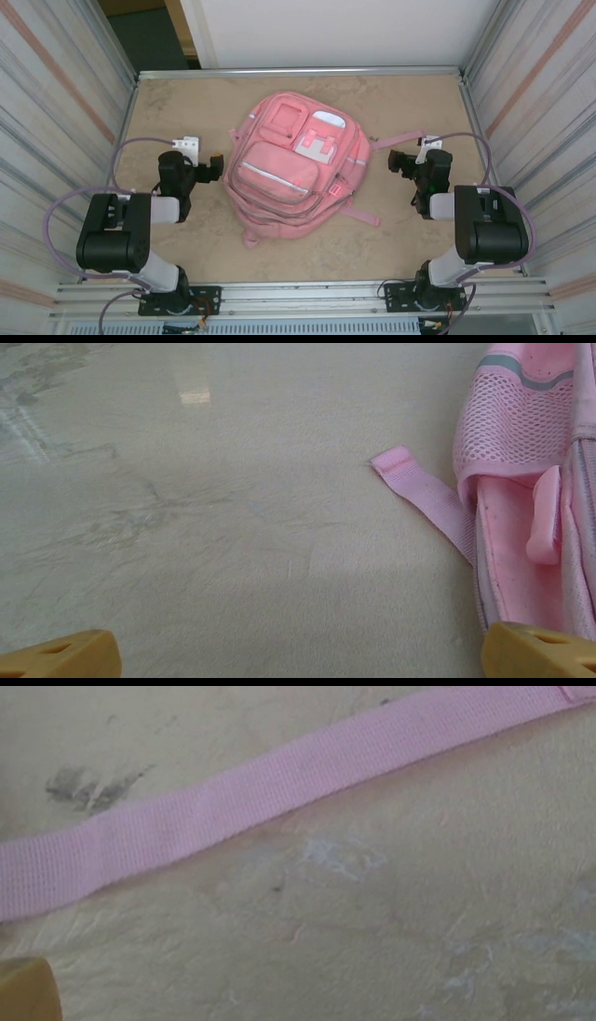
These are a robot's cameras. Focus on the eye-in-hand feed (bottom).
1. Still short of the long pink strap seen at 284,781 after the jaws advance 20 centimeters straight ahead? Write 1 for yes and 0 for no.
0
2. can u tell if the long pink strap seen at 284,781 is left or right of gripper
left
